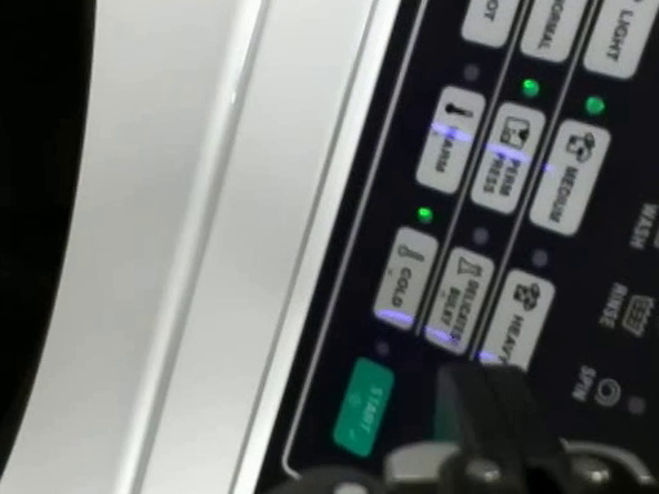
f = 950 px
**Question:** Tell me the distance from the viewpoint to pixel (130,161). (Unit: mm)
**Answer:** 296mm.

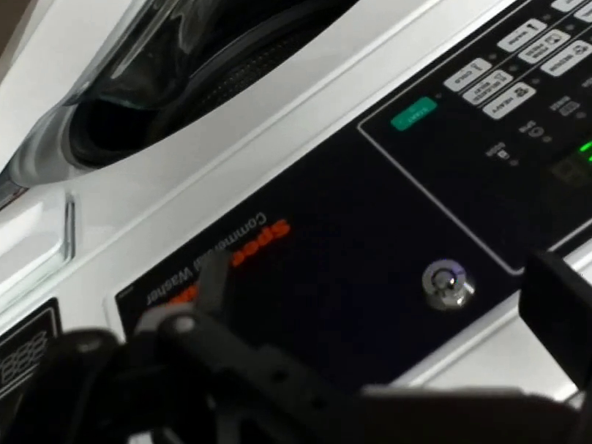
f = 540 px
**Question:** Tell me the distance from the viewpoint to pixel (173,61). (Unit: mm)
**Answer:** 564mm.

